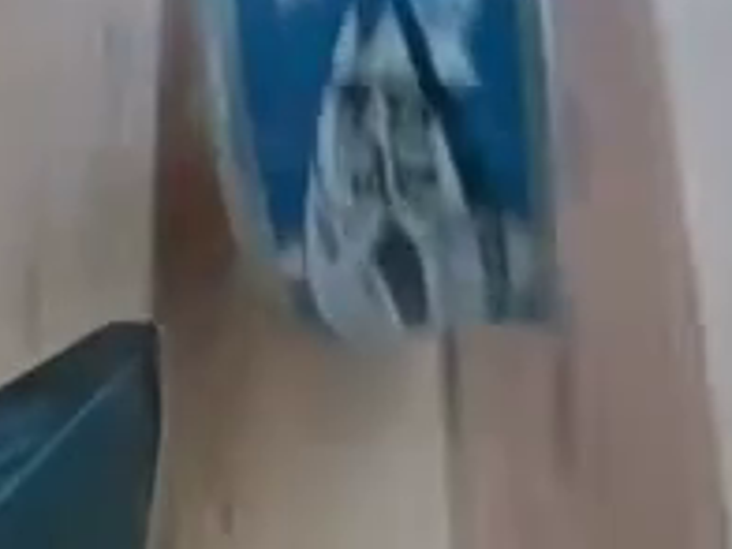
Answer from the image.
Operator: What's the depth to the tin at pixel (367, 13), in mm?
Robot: 119 millimeters.
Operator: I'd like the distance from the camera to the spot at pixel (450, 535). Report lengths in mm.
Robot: 177 millimeters.
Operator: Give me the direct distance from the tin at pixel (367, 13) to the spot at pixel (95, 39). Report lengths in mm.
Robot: 84 millimeters.
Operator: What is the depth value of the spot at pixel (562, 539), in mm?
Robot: 179 millimeters.
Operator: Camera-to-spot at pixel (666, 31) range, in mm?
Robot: 210 millimeters.
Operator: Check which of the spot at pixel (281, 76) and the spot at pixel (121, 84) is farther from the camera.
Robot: The spot at pixel (121, 84).
